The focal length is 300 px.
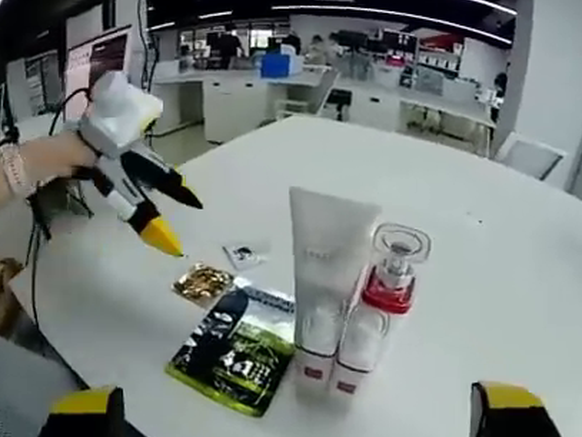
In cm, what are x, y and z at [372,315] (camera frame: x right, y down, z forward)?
(5.5, 6.5, 19.1)

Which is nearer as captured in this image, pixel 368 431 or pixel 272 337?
pixel 368 431

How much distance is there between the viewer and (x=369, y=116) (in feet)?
7.535

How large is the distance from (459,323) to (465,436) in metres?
0.154

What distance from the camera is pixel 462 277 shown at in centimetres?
39.6

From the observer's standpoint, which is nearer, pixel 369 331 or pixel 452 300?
pixel 369 331

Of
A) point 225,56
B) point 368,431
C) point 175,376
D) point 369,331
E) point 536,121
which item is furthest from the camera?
point 225,56

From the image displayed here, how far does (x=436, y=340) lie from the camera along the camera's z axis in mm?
301

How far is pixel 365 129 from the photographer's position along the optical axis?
1090mm

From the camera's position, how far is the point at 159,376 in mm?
257

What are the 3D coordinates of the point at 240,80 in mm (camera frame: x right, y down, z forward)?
(-477, -1328, 2665)

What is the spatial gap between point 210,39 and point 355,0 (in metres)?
2.500

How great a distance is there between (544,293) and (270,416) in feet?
1.532

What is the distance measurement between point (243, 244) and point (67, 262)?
308 mm

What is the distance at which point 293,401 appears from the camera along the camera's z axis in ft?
0.798

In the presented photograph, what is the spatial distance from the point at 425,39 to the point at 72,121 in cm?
519.5

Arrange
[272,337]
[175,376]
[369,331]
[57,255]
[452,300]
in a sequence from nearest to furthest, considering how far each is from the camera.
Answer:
[369,331] → [175,376] → [272,337] → [452,300] → [57,255]

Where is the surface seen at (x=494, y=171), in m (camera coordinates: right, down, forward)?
(0.679, -0.181, 0.846)

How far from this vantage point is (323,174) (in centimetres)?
69.1

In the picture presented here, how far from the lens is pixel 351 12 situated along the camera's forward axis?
4251mm

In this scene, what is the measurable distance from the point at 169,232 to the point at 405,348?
282 millimetres

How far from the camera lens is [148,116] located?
10.62 inches

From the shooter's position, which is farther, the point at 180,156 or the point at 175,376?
the point at 180,156
